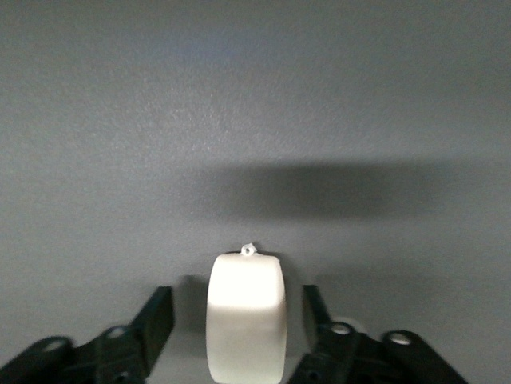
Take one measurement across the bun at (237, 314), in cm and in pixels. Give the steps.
Physical span ~ 3.6 cm
Edges: (206, 314), (286, 314)
Apparent span = 286 - 206 = 80 px
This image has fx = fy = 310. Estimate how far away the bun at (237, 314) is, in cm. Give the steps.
Distance from the camera = focal length * physical span / apparent span = 310 * 3.6 / 80 = 13.9 cm
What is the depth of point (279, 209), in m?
0.159
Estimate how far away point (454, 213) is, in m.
0.156
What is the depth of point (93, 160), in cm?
15.9
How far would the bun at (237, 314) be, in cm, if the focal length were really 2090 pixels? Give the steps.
Distance from the camera = focal length * physical span / apparent span = 2090 * 3.6 / 80 = 94.0 cm
